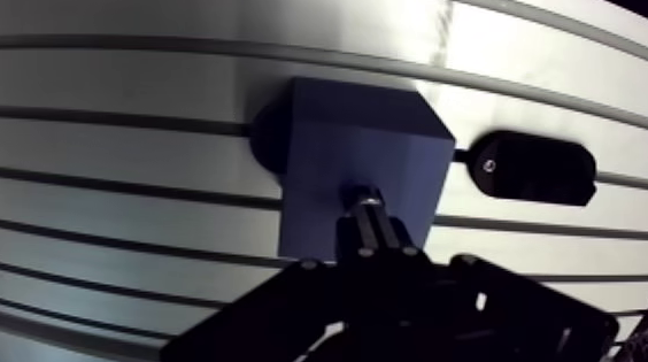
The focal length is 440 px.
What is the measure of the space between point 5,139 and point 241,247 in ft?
0.627

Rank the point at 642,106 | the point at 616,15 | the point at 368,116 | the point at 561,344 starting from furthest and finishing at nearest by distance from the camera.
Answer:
the point at 642,106, the point at 616,15, the point at 368,116, the point at 561,344

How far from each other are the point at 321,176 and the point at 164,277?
0.183m

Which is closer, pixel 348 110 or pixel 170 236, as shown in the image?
pixel 348 110

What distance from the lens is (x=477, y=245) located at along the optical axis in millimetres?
313

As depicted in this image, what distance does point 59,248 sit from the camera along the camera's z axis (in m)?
0.300

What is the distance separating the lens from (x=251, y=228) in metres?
0.296

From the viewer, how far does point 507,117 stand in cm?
26.4

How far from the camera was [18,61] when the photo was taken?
0.226 m

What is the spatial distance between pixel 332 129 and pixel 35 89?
19.9 centimetres

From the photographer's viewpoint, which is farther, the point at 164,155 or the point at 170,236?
the point at 170,236

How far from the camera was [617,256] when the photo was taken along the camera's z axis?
0.332 metres

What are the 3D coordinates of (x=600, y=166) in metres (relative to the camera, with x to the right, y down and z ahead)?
(0.209, -0.011, 0.285)

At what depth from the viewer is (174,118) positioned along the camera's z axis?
0.260 meters

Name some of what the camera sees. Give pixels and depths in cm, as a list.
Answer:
- block (362, 148): 19.3 cm
- black oblong holder (529, 168): 26.0 cm

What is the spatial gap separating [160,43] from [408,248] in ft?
0.608

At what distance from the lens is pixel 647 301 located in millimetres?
371

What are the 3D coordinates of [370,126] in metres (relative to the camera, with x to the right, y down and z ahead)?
(0.020, -0.024, 0.192)
